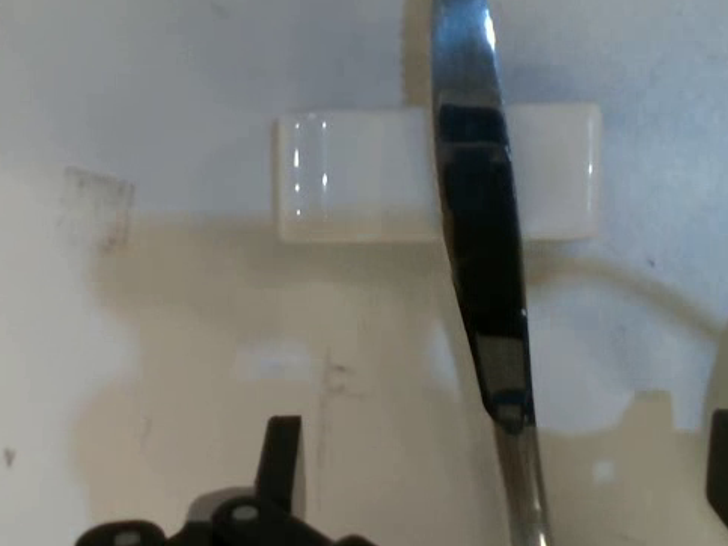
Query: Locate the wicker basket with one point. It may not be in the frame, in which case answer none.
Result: none
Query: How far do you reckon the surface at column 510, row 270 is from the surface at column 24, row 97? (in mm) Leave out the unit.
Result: 132
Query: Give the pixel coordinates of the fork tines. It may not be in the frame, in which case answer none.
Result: none
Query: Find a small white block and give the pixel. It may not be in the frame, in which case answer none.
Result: column 348, row 172
